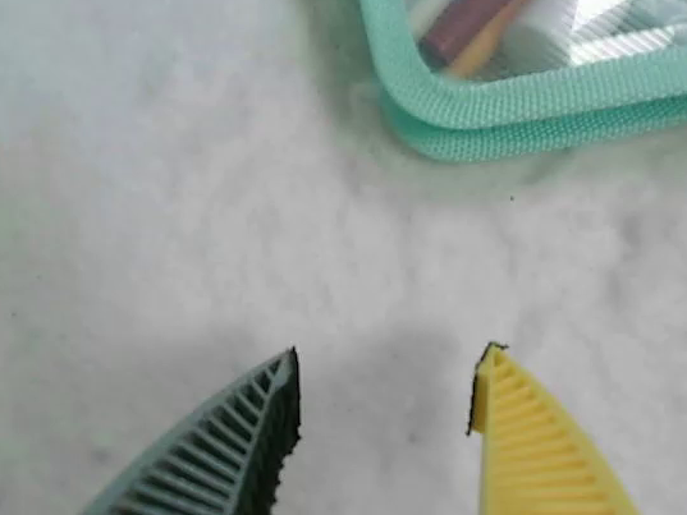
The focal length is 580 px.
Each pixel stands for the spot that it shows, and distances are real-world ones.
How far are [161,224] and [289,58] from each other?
2.65 inches

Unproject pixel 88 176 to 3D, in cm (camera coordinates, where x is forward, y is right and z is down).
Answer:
(18.7, -8.2, -2.6)

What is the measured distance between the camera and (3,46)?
0.641 ft

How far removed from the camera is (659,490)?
165 mm

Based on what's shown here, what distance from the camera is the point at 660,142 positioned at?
18.2 centimetres

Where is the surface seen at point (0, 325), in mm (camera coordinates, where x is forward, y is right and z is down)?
(182, -109, 22)

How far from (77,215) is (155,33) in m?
0.06

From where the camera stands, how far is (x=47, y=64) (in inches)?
7.55

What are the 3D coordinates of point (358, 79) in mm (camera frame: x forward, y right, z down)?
(188, 5, -57)

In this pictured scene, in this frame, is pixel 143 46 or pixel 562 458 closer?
pixel 562 458

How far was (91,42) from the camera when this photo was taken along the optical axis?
0.19m

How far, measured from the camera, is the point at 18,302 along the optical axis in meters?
0.18

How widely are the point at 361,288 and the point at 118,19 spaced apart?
11.9cm

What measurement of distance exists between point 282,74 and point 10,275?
0.11m

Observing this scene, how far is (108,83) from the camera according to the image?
188 millimetres

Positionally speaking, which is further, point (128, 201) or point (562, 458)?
point (128, 201)

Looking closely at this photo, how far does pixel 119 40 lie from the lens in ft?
0.62

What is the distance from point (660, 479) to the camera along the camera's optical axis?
6.49 inches

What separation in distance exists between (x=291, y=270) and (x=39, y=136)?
0.10 meters

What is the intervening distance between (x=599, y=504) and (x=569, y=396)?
0.300ft
